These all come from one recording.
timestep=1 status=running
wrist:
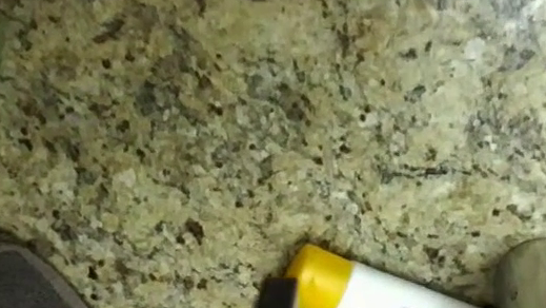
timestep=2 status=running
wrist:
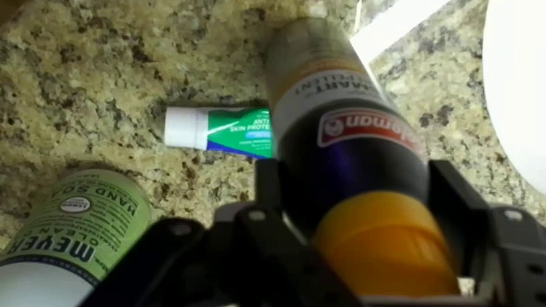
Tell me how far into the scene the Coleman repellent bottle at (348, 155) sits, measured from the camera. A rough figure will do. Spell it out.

fourteen centimetres

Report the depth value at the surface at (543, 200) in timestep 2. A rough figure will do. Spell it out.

thirty-three centimetres

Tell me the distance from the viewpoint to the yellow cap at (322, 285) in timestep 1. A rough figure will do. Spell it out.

thirty-nine centimetres

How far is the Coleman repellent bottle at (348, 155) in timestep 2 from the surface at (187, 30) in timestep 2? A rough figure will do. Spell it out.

seventeen centimetres

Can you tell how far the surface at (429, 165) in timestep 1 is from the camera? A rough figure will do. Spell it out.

thirty-nine centimetres

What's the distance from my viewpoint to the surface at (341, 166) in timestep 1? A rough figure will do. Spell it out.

forty centimetres

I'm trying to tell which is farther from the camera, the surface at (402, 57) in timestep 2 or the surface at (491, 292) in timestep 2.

the surface at (402, 57) in timestep 2

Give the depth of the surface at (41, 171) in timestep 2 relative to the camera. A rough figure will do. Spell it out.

thirty-two centimetres

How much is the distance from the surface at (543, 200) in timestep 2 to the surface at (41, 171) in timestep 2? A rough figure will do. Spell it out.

thirty-three centimetres

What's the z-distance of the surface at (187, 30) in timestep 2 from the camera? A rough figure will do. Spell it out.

twenty-eight centimetres

